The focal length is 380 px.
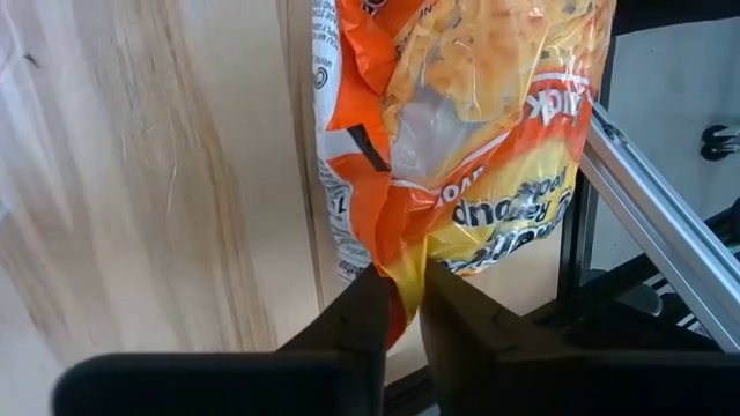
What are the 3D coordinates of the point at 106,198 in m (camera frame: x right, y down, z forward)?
(-0.070, -0.004, 0.098)

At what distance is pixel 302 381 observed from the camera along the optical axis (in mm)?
35

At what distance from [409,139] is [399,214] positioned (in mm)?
20

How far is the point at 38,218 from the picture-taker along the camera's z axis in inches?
3.63

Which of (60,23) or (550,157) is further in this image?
(550,157)

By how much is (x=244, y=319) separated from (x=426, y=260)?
68 millimetres

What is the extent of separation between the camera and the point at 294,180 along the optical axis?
0.405 ft

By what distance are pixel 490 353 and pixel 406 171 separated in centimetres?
5.2

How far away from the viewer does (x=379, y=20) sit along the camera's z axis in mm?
102

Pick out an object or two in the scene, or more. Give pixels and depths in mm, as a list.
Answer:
- orange crinkly snack bag (463,151): 99 mm

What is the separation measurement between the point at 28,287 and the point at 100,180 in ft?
0.105

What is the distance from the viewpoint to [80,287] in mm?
100

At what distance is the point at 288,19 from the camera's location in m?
0.110

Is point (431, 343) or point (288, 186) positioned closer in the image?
point (431, 343)

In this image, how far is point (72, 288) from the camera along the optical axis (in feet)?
0.325

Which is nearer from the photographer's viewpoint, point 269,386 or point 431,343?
point 269,386

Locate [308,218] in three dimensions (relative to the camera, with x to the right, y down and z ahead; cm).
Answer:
(-2.2, 0.2, 12.9)

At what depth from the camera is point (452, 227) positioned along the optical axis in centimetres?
10.1
